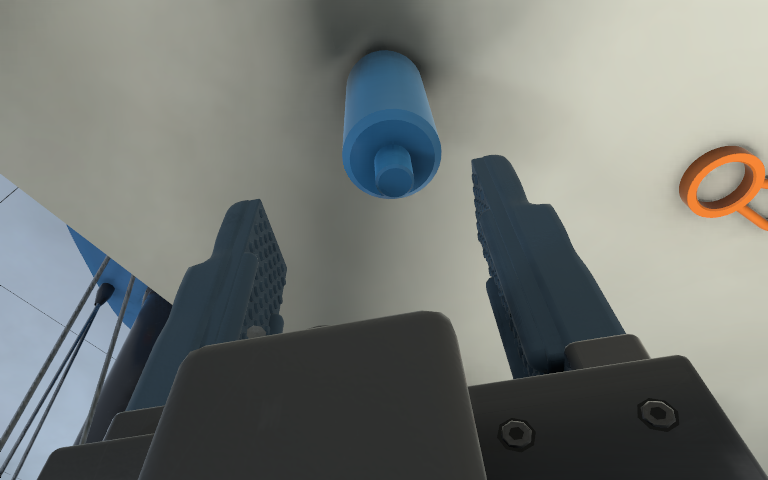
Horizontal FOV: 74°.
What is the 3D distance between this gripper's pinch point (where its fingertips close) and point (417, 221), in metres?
0.158

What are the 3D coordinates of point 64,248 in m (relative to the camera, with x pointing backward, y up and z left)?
(-1.287, -0.021, 0.804)

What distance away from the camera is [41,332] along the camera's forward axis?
1454mm

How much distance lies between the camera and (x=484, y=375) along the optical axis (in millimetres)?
403

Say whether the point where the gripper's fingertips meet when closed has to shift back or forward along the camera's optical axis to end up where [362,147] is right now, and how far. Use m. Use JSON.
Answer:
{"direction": "forward", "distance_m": 0.037}

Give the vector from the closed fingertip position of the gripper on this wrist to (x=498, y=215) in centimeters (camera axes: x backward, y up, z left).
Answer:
(3.6, -0.1, -3.1)

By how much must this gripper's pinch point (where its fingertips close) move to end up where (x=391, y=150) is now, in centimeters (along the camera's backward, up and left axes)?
(-3.1, 2.6, -0.6)

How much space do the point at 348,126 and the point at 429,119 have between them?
32 mm

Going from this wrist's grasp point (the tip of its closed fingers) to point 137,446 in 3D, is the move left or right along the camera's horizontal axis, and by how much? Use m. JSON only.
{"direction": "left", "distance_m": 0.033}

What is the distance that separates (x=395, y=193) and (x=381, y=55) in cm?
9.2

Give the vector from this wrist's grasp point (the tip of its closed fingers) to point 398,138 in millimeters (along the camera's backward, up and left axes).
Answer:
(-35, 31, -9)

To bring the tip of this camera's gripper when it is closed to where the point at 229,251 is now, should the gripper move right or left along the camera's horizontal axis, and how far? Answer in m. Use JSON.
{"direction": "left", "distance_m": 0.036}

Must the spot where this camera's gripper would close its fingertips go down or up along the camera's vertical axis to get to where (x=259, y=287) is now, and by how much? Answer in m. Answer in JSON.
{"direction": "down", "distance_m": 0.020}

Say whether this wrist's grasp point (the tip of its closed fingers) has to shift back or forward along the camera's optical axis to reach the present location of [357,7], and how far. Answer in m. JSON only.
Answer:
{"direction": "forward", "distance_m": 0.084}

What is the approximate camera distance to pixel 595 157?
0.293 metres

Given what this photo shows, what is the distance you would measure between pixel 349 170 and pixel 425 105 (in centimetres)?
4.2

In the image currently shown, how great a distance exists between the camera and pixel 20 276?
1334 millimetres

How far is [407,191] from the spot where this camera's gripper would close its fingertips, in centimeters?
3.2

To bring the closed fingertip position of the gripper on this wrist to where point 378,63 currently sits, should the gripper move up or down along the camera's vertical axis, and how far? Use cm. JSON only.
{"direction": "up", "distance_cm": 7.4}

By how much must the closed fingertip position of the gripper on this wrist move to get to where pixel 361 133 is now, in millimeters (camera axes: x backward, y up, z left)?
(-33, 33, 5)
